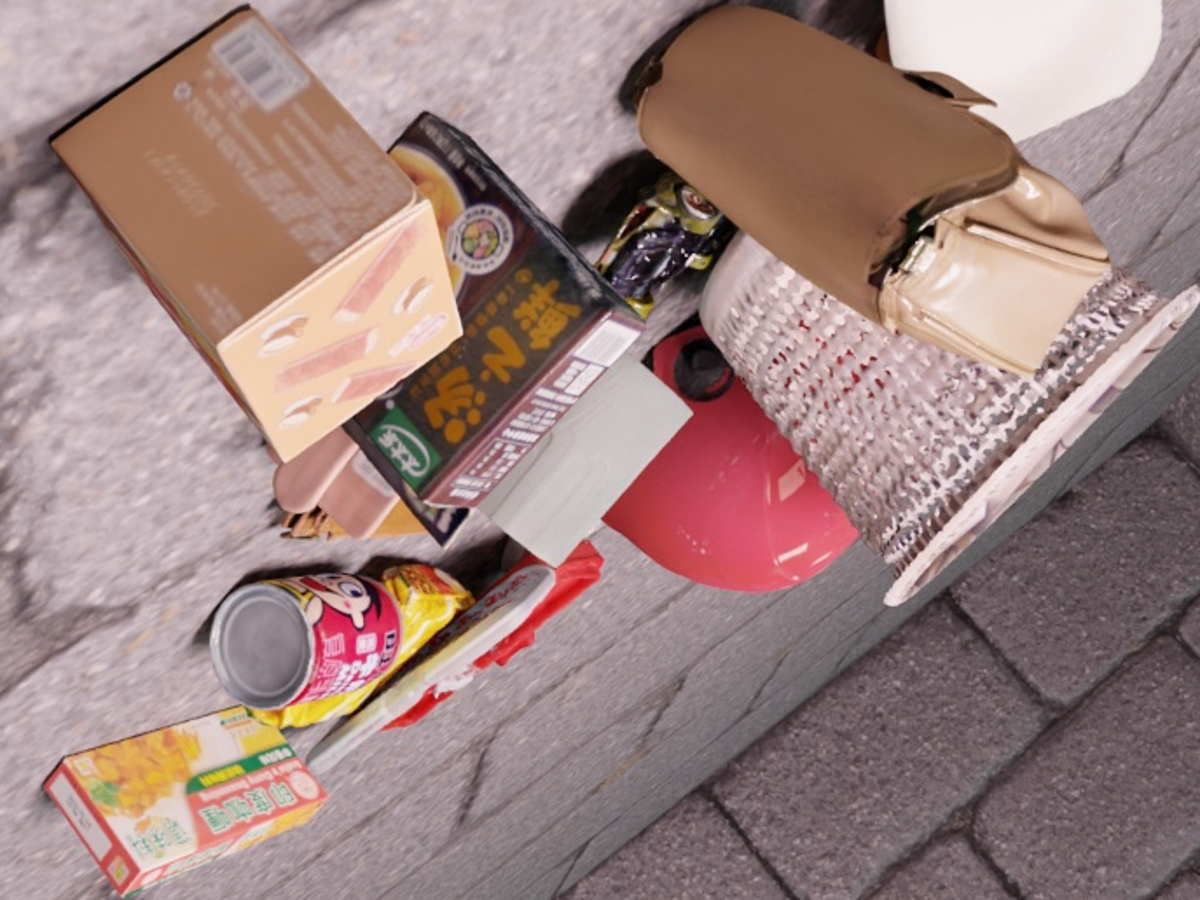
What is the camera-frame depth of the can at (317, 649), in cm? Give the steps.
Opposite edges: (211, 656), (402, 618)
Actual span across the line of sight ~ 10.4 cm
Apparent span = sqrt((402 - 211)**2 + (656 - 618)**2) = 195 px
Focal length ~ 1600 px
Depth = focal length * actual span / apparent span = 1600 * 10.4 / 195 = 85.3 cm
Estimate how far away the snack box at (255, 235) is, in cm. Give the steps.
Opposite edges: (155, 63), (393, 386)
Actual span across the line of sight ~ 12.9 cm
Apparent span = sqrt((393 - 155)**2 + (386 - 63)**2) = 401 px
Depth = focal length * actual span / apparent span = 1600 * 12.9 / 401 = 51.5 cm
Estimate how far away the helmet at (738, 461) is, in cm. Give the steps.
Opposite edges: (646, 356), (814, 576)
Actual span across the line of sight ~ 17.8 cm
Apparent span = sqrt((814 - 646)**2 + (576 - 356)**2) = 277 px
Depth = focal length * actual span / apparent span = 1600 * 17.8 / 277 = 102.8 cm
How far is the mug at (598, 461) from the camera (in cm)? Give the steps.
Opposite edges: (664, 383), (514, 541)
Actual span across the line of sight ~ 11.0 cm
Apparent span = sqrt((664 - 514)**2 + (541 - 383)**2) = 218 px
Depth = focal length * actual span / apparent span = 1600 * 11.0 / 218 = 80.7 cm
